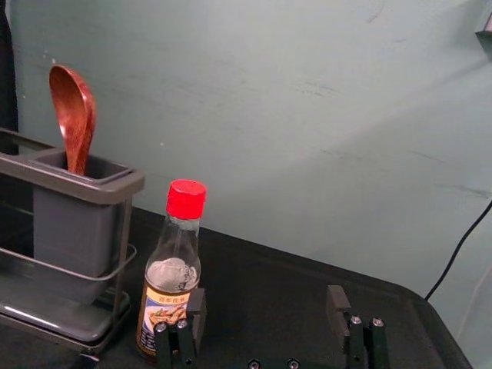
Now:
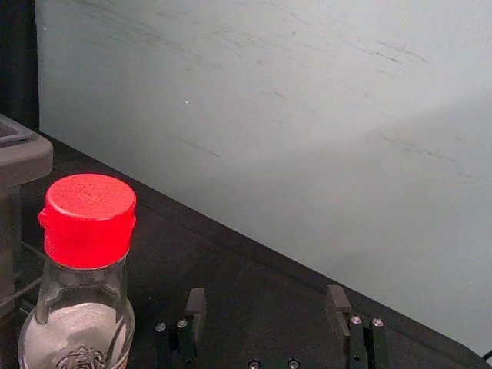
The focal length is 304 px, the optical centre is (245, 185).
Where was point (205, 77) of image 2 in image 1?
[176, 122]
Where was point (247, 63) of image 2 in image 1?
[210, 107]
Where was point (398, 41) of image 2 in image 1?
[320, 81]
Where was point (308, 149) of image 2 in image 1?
[268, 169]
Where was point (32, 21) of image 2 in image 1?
[14, 92]
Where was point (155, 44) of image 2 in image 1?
[130, 100]
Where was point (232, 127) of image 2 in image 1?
[203, 159]
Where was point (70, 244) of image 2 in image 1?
[182, 207]
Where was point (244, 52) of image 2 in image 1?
[205, 100]
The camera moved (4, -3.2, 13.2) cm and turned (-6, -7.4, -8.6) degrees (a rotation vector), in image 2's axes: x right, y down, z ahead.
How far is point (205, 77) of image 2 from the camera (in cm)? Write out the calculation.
Same point in image 1: (176, 122)
Lens distortion: small
Without the rotation = (176, 122) rotated by (6, 7.4, 8.6) degrees = (227, 83)
Shift in x = 227 - 205 = 22 px
Pixels from centre = 227 - 245 = -18 px
Depth = (focal length × move right - pixels from centre × move ahead) / shift = (304 × 4 - (-18) × 13.2) / 22 = (1216 - (-237.6)) / 22 = 1453.6 / 22 = 66.1 cm
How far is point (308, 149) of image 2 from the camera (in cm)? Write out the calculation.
Same point in image 1: (268, 169)
Lens distortion: small
Without the rotation = (268, 169) rotated by (6, 7.4, 8.6) degrees = (313, 143)
Shift in y = 143 - 149 = -6 px, too small to triangulate
Depth ≈ 63.7 cm
